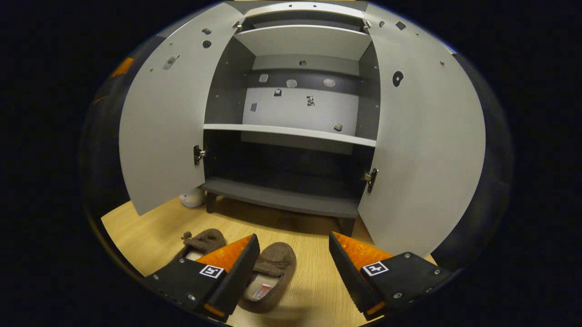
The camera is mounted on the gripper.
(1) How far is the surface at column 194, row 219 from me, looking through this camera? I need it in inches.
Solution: roughly 14.9 in
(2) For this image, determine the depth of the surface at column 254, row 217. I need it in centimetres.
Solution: roughly 45.8 cm
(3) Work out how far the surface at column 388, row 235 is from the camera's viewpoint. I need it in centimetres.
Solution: roughly 18.4 cm
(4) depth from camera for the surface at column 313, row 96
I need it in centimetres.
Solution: roughly 55.1 cm
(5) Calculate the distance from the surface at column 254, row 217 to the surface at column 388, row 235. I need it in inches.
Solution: roughly 16.1 in
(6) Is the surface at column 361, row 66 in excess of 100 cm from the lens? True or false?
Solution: false
